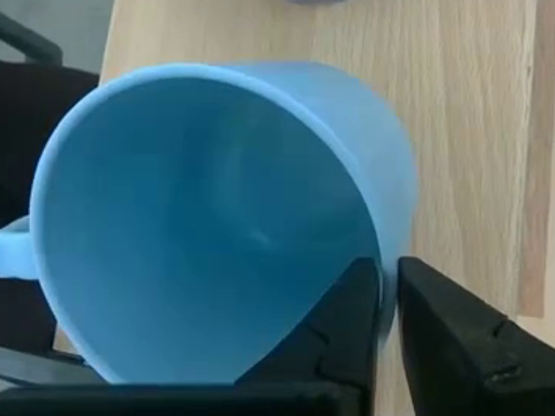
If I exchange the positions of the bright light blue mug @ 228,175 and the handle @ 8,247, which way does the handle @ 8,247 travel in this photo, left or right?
right
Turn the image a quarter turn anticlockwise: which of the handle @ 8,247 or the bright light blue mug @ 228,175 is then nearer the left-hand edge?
the bright light blue mug
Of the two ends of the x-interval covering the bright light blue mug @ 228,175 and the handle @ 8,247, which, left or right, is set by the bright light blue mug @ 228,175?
right
